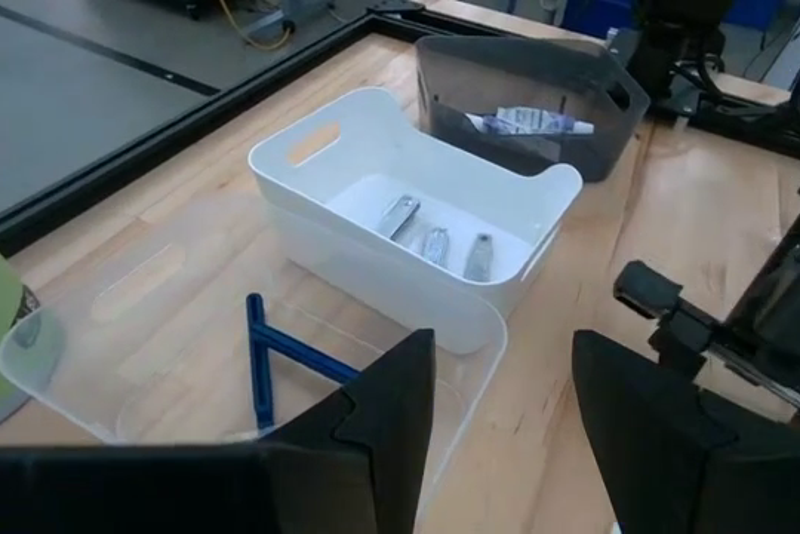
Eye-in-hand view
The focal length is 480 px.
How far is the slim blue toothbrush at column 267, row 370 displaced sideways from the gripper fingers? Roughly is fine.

left by 13 cm

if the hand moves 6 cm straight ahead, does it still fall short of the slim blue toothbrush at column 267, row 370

yes

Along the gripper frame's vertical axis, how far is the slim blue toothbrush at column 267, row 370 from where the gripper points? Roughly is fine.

down by 9 cm

